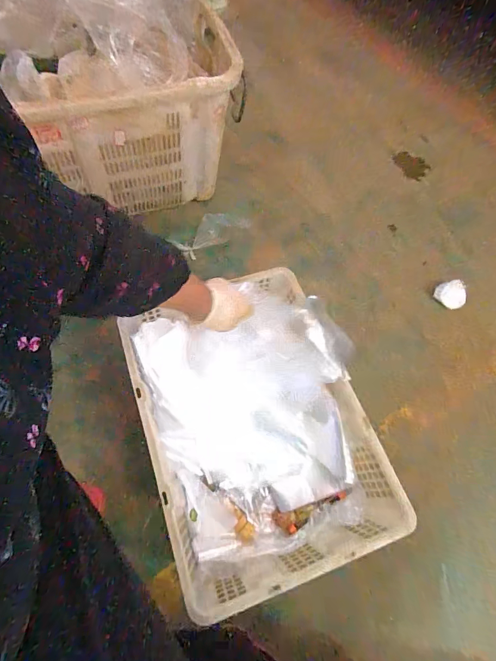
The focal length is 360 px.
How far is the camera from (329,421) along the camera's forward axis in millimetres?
673

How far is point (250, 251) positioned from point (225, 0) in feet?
2.840

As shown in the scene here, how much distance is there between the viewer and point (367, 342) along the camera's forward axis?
94.7 centimetres

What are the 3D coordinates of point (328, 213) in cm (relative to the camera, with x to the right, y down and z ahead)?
(23.0, -34.1, 104.0)

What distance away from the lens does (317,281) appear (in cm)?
98.1

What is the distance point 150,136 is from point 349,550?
2.681 feet

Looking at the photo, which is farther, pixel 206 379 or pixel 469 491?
pixel 469 491

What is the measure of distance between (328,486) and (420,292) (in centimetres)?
57.4

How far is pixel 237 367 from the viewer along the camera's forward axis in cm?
68.8

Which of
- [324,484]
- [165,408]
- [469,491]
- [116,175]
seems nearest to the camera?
[165,408]

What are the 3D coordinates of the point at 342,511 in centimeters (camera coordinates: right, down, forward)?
(15.3, 29.7, 63.5)

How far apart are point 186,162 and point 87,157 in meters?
0.222

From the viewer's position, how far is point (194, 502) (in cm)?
65.6

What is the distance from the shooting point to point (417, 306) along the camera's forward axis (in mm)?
971

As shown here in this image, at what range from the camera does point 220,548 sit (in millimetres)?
600

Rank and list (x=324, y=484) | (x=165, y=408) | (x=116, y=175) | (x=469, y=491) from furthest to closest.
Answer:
(x=469, y=491) → (x=116, y=175) → (x=324, y=484) → (x=165, y=408)

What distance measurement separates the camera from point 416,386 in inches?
36.57

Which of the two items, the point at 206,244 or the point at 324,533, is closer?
the point at 324,533

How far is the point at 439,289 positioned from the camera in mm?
917

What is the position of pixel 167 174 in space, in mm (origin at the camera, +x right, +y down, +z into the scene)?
(-191, -368, 798)

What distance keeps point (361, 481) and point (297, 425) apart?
13.7 centimetres

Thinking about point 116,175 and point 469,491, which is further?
point 469,491

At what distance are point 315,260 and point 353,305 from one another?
16.1 cm
